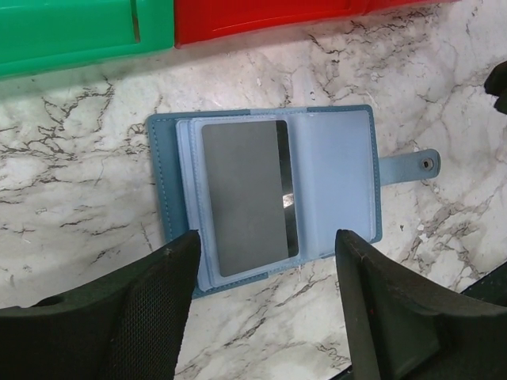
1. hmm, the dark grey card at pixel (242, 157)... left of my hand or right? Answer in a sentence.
The dark grey card at pixel (242, 157) is positioned to the gripper's left.
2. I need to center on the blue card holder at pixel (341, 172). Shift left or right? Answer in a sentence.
The lateral correction needed for the blue card holder at pixel (341, 172) is to the right.
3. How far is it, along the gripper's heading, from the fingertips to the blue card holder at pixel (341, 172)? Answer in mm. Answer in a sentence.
The approach depth from the fingertips to the blue card holder at pixel (341, 172) is about 81 millimetres.
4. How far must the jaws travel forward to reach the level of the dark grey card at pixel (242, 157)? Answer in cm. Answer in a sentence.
In the pointing direction, the distance still to close between the jaws and the dark grey card at pixel (242, 157) is 6.0 centimetres.
